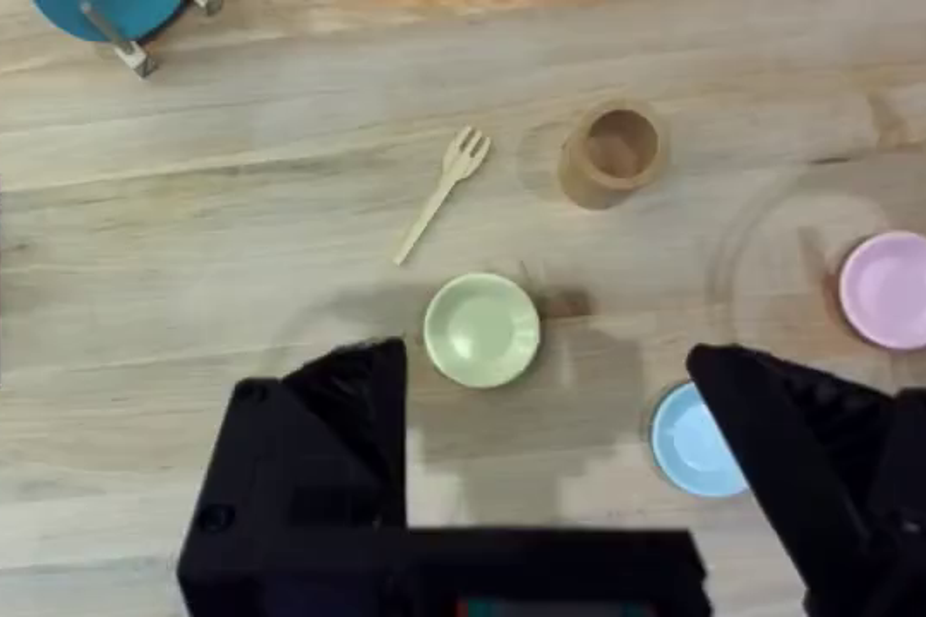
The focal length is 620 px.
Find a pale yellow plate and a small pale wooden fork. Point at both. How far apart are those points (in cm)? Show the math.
Pale yellow plate: pixel (479, 316), depth ≈ 43.9 cm
Small pale wooden fork: pixel (469, 151), depth ≈ 44.7 cm
Gap across the image ≈ 11.8 cm
Depth gap = 44.7 - 43.9 = 0.8 cm
Straight-line distance = √(gap across the image² + depth gap²) = √(11.8² + 0.8²) = 11.8 cm
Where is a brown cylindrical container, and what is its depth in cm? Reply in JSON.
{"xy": [616, 146], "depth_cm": 42.9}
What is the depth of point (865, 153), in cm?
43.6
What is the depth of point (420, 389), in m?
0.442
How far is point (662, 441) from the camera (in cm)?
42.3
